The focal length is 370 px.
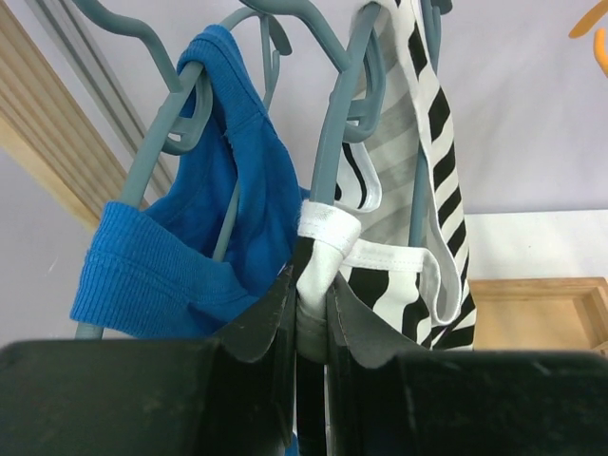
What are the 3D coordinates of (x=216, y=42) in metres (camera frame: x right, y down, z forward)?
(-0.046, -0.092, 0.182)

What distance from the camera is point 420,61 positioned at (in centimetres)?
20.2

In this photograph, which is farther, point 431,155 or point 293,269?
point 431,155

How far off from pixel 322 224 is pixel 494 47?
459 mm

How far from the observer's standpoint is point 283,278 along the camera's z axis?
0.417 ft

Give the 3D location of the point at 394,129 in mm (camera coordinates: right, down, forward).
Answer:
(49, -56, 210)

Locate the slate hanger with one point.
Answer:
[330,142]

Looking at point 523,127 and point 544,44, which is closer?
point 544,44

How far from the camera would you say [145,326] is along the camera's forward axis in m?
0.150

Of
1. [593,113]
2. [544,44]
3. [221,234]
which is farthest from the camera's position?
[593,113]

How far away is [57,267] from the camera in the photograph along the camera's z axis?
0.425 meters

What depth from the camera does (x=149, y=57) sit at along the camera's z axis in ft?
1.577

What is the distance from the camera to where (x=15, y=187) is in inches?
14.56

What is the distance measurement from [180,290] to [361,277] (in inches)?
3.21

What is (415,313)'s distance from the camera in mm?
192

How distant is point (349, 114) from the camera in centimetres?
17.3

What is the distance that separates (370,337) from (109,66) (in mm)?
546

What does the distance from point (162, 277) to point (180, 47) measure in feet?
1.371
